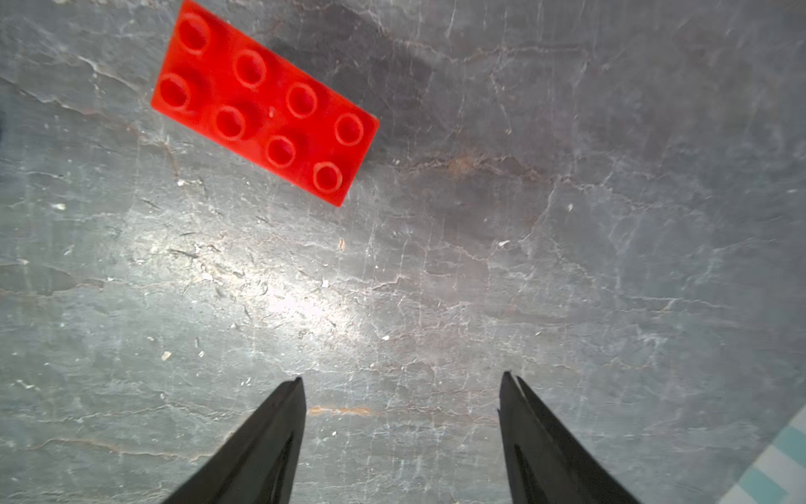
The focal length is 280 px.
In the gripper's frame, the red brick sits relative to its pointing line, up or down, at 9cm up.
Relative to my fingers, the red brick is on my left.
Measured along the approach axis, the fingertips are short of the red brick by 4cm.
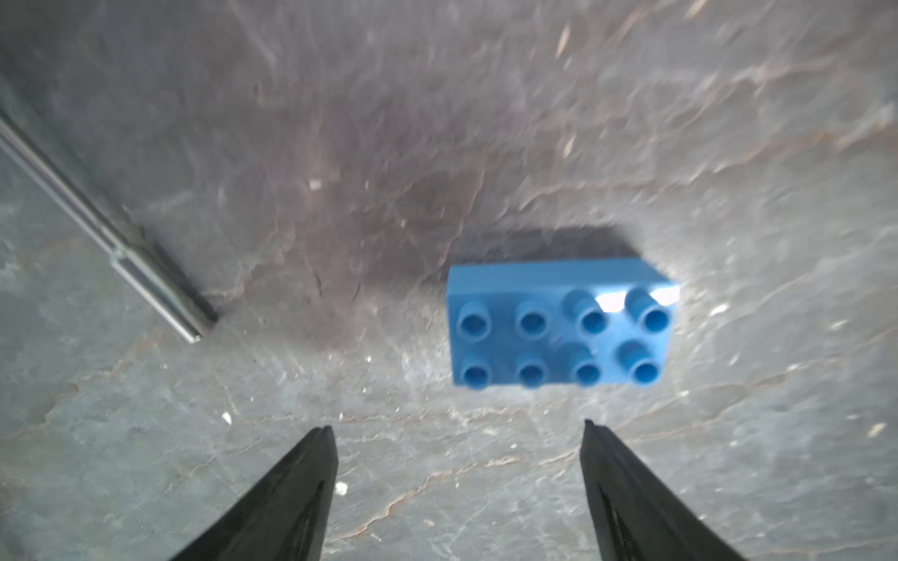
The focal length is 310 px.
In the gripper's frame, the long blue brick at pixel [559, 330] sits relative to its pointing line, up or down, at 3cm up.
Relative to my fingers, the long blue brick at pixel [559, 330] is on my right.
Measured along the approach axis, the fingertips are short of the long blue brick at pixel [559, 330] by 1cm.
